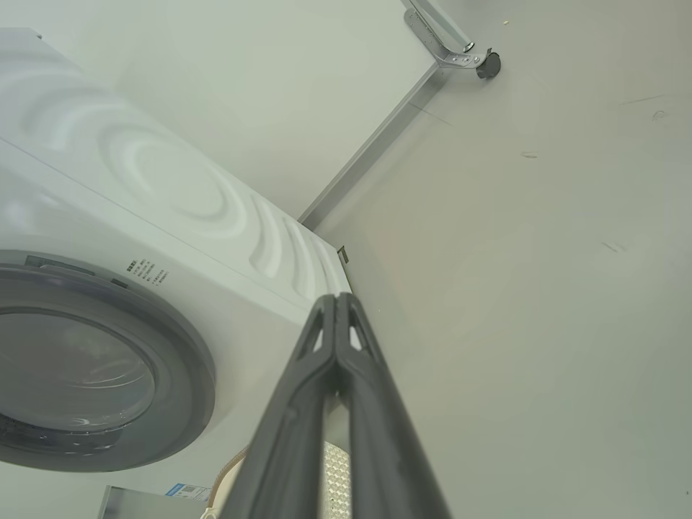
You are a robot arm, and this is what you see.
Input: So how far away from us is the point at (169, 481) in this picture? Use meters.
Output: 0.750 metres
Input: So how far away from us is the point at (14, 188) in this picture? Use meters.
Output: 0.376 metres
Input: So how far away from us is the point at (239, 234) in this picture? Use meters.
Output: 0.638 metres
